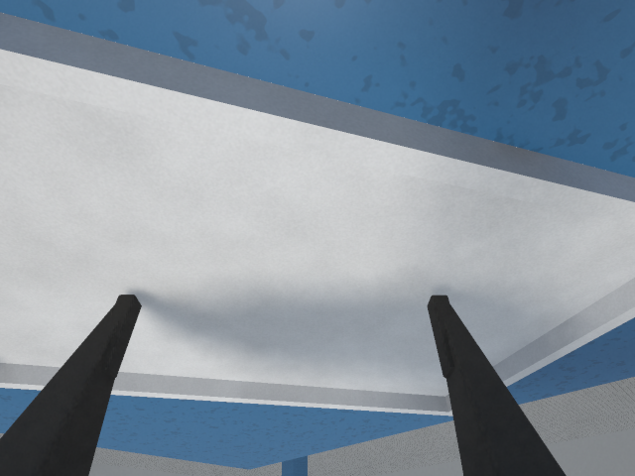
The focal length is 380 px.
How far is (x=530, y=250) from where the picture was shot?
0.121 m

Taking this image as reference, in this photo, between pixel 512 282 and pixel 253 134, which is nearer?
pixel 253 134

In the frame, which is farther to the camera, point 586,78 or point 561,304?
point 561,304

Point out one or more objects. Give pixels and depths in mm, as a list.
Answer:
- tray (281, 234): 112 mm

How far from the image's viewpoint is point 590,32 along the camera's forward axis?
74 mm

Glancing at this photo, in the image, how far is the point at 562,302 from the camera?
147mm

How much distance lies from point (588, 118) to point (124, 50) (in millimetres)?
101

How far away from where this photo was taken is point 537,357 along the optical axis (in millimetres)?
168

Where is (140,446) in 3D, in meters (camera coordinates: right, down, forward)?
(-0.143, 0.169, 0.309)

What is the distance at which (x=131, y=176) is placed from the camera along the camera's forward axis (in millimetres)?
94

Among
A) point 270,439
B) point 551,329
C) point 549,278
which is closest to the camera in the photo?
point 549,278

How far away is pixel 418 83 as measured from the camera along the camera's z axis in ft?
0.266

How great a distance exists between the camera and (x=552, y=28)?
0.073 metres

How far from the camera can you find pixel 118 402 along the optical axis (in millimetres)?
227

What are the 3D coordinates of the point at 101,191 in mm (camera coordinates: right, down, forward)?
(-55, -12, 97)

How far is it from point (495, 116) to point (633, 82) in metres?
0.028

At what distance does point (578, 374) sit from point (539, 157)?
179 millimetres

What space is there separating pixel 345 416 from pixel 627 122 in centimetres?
23.3
